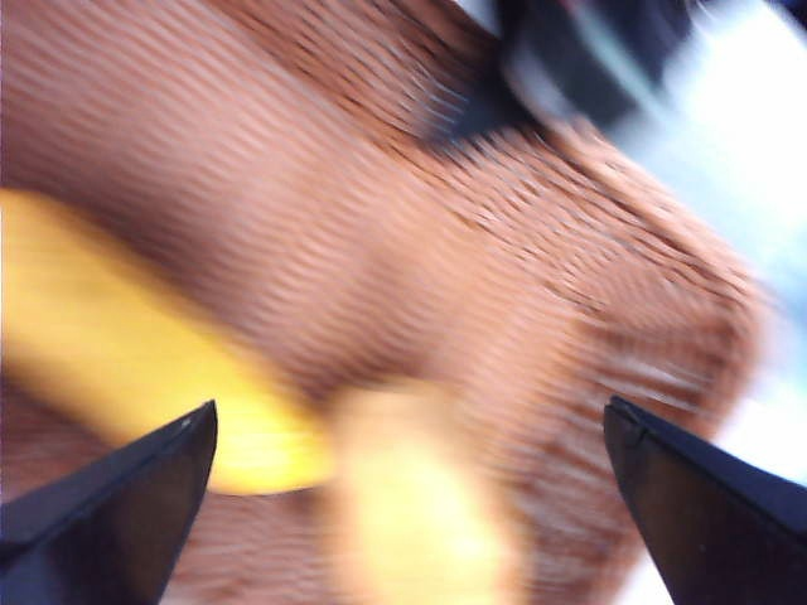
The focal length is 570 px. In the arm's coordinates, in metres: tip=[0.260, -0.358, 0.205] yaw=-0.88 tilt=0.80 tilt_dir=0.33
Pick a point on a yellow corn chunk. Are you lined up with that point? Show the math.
Yellow corn chunk: at (114, 366)
Where the gripper would land, going straight down: (331, 461)
Offset right in the image ≈ -0.076 m
Offset up in the image ≈ 0.028 m
Image right, in the arm's axes = (cos(yaw), sin(yaw)) = (cos(-0.88), sin(-0.88)) = (0.637, -0.771)
Image up, in the arm's axes = (-sin(yaw), cos(yaw)) = (0.771, 0.637)
Move = offset right × image right + offset up × image up = -0.076 × (0.637, -0.771) + 0.028 × (0.771, 0.637) = (-0.027, 0.076) m
Target = tip + move = (0.260, -0.358) + (-0.027, 0.076) = (0.233, -0.282) m
Distance to move = √((-0.027)² + 0.076²) = 0.081 m
Lined up (within 0.02 m)? 0.081 ≥ 0.02, so no
